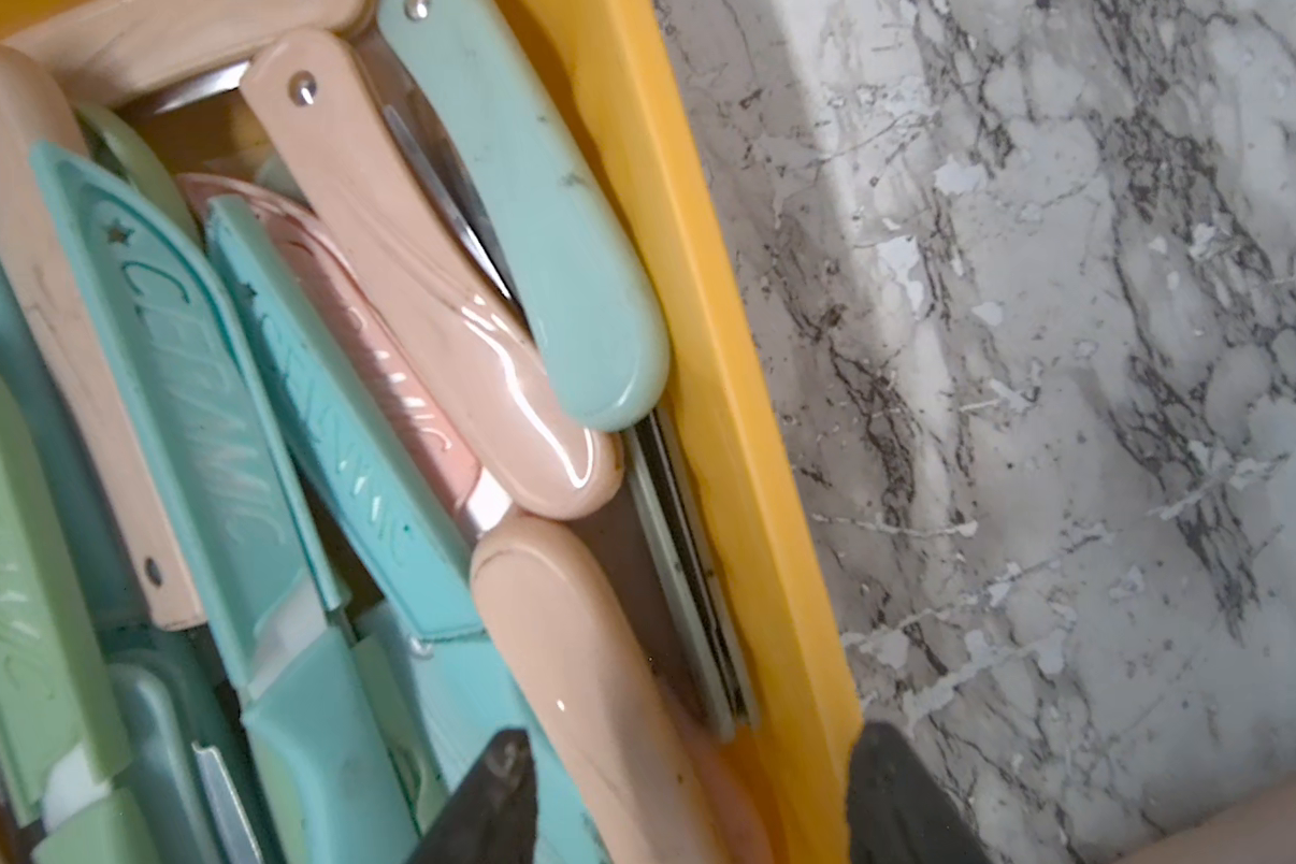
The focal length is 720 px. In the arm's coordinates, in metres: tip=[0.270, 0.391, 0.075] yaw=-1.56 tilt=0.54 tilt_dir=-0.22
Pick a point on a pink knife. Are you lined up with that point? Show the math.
Pink knife: at (584, 668)
Going straight down, the gripper lands at: (652, 682)
Offset right in the picture ≈ -0.011 m
Offset up in the picture ≈ 0.002 m
Picture right, in the arm's axes = (cos(yaw), sin(yaw)) = (cos(-1.56), sin(-1.56)) = (0.011, -1.000)
Picture up, in the arm's axes = (-sin(yaw), cos(yaw)) = (1.000, 0.011)
Move = offset right × picture right + offset up × picture up = -0.011 × (0.011, -1.000) + 0.002 × (1.000, 0.011) = (0.002, 0.011) m
New position = tip + move = (0.270, 0.391) + (0.002, 0.011) = (0.272, 0.402) m
Length of the move = √(0.002² + 0.011²) = 0.011 m
Lined up (within 0.02 m)? 0.011 < 0.02, so yes
